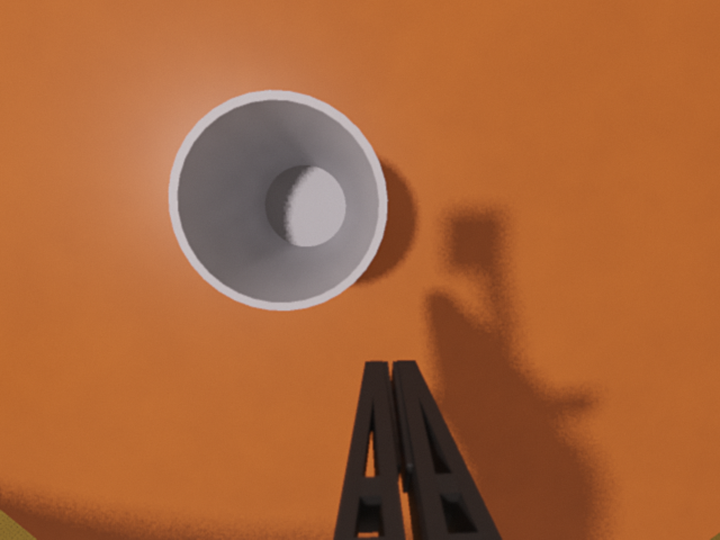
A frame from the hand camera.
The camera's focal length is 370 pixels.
<question>Find the depth of the cup seen at <278, 200>.</question>
<answer>~0.222 m.</answer>
<question>How far away does pixel <10, 393> sit from the point where this was shot?</question>
<answer>~0.239 m.</answer>
<question>Please determine how far apart pixel <626, 98> and the cup seen at <278, 200> are.</question>
<answer>~0.221 m.</answer>
<question>How far back from the lens is pixel <44, 397>?</question>
<answer>~0.241 m.</answer>
